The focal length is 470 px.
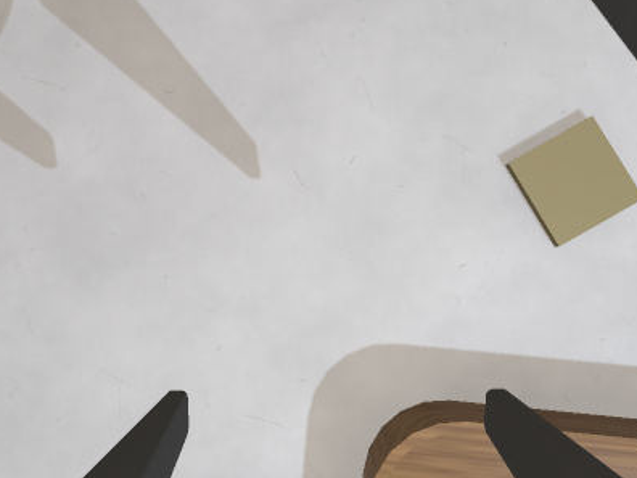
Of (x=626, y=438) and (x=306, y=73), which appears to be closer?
(x=626, y=438)

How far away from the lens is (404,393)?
0.745 ft

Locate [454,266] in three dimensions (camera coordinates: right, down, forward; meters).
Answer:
(0.066, 0.013, 0.229)

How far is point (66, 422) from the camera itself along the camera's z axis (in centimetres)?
23.1

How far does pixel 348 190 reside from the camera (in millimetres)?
232

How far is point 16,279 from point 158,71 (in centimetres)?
12.6

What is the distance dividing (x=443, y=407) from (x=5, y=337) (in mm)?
214

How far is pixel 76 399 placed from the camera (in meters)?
0.231

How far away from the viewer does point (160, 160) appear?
0.772ft

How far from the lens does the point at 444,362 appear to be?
0.746 feet

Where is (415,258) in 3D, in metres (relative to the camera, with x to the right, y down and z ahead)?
(0.047, 0.009, 0.230)

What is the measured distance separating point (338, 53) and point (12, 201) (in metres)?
0.180

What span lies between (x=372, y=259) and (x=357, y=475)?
0.103 m

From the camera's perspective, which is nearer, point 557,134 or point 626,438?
point 626,438

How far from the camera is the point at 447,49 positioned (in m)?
0.234

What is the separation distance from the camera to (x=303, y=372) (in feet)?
0.751
